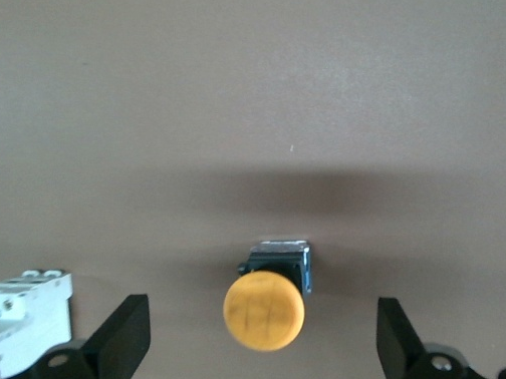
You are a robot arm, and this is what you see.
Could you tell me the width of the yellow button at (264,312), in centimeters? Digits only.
4.0
